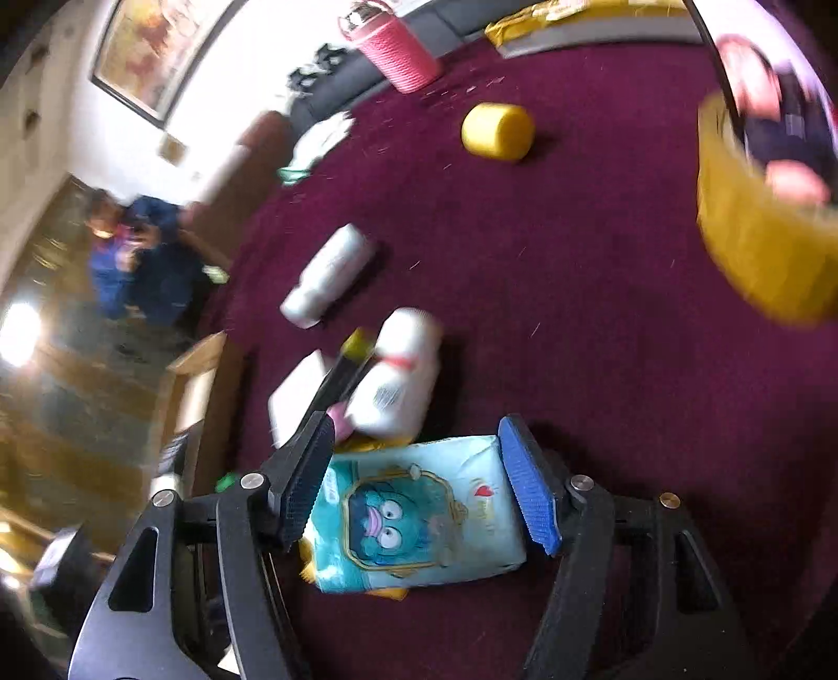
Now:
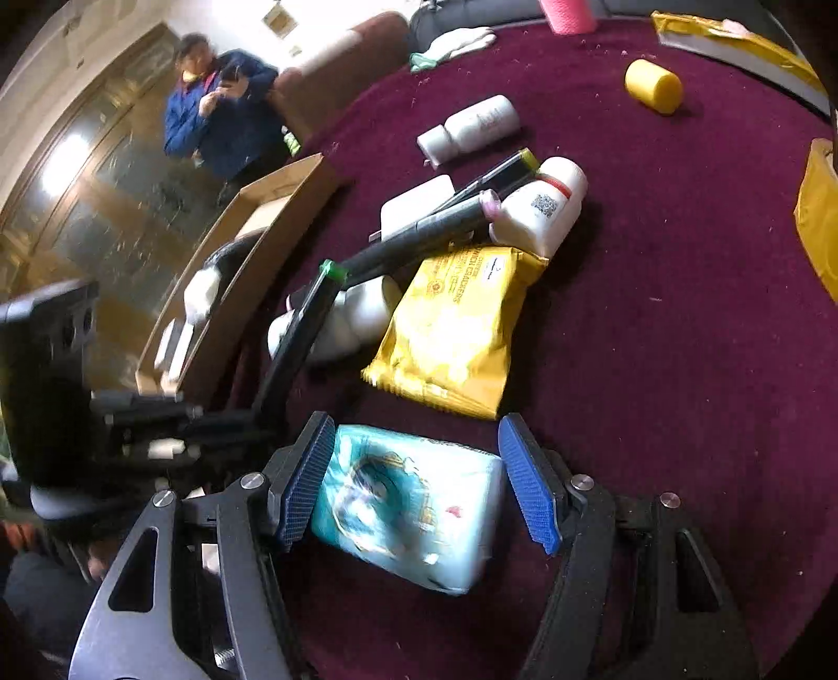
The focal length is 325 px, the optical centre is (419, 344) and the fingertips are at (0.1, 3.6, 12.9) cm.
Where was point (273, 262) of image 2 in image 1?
[217, 445]
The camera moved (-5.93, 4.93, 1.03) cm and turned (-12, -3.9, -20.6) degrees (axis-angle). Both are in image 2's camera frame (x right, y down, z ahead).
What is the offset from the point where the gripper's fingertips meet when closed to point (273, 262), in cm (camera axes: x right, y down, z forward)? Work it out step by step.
In image 1: (217, 445)
Lens distortion: too large to triangulate
Depth ~ 25.8 cm
Right of the camera ~ -12.8 cm
Down from the camera ~ -7.2 cm
Offset = (right, down, depth) - fingertips = (-12.8, -7.2, 25.8) - (0.1, 3.6, 12.9) = (-12.9, -10.8, 12.9) cm
Between the fingers? no
